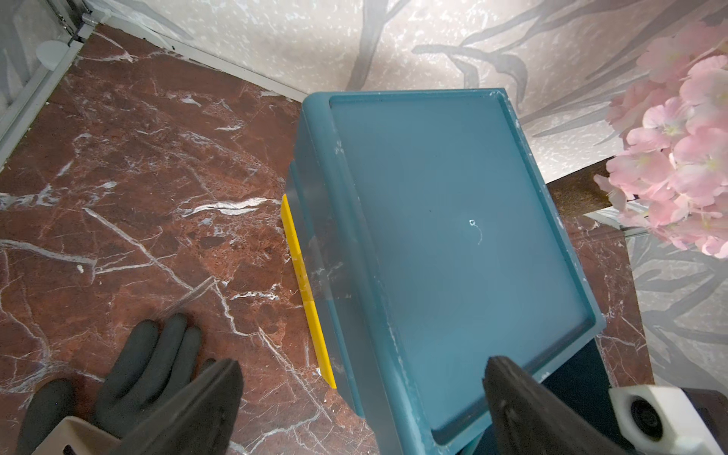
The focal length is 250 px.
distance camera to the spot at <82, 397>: 24.5cm
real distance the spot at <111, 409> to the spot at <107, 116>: 30.7cm
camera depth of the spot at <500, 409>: 8.4cm
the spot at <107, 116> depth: 31.4cm
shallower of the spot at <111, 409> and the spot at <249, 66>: the spot at <111, 409>
